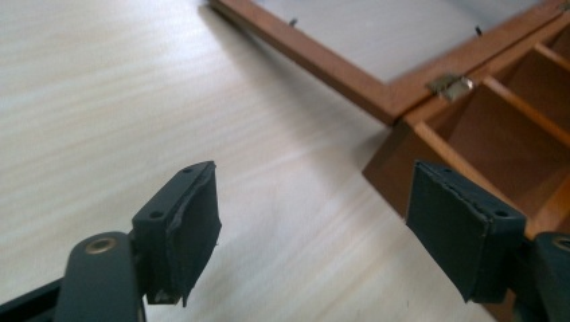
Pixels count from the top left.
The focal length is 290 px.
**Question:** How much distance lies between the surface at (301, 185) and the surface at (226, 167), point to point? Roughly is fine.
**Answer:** Approximately 4cm

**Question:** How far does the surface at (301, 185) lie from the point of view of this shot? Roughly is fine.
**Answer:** Approximately 16cm

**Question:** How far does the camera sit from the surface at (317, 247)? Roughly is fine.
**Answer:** Approximately 15cm

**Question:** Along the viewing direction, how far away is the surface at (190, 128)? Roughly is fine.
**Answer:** Approximately 17cm

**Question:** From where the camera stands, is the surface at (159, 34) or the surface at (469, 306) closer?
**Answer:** The surface at (469, 306)

